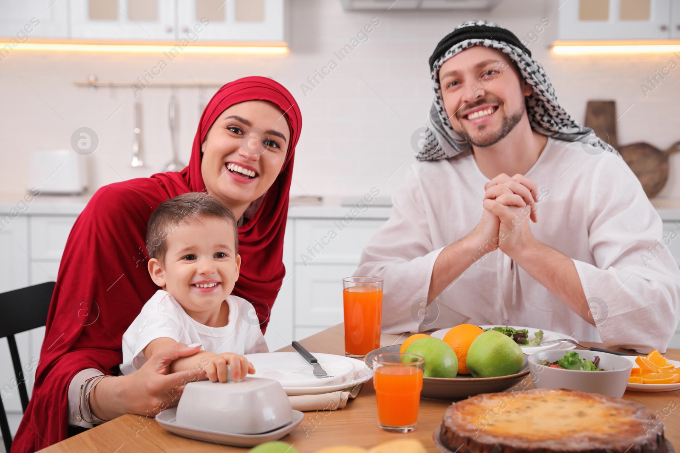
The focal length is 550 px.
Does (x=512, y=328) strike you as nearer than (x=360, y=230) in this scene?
Yes

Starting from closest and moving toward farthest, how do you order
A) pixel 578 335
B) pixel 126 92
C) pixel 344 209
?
pixel 578 335, pixel 344 209, pixel 126 92

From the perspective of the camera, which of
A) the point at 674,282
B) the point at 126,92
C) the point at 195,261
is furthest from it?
the point at 126,92

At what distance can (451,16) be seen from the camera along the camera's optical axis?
3066 mm

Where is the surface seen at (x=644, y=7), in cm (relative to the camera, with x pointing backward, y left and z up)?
(-275, -152, 109)

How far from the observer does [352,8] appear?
2.97 meters

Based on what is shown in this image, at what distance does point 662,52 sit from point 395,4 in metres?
1.50

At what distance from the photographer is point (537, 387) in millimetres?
801

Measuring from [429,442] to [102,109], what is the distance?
3060 millimetres

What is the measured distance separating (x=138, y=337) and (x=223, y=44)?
2.38 m

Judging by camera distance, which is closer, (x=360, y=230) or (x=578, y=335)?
(x=578, y=335)

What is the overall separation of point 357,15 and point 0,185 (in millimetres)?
2283

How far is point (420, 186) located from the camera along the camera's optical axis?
5.49 feet

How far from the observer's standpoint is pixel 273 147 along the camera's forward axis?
133 centimetres

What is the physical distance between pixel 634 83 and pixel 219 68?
233cm

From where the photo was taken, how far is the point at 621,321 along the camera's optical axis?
121cm

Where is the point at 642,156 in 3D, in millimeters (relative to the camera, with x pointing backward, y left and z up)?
(-3029, -1658, 384)

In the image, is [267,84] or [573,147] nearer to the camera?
[267,84]

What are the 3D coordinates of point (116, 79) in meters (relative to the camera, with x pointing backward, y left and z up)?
(-3.19, 1.29, 0.85)

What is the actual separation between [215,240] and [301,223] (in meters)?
1.56

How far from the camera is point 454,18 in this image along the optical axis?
3068mm

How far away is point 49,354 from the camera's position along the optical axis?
107 cm

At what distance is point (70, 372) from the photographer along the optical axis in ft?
3.21
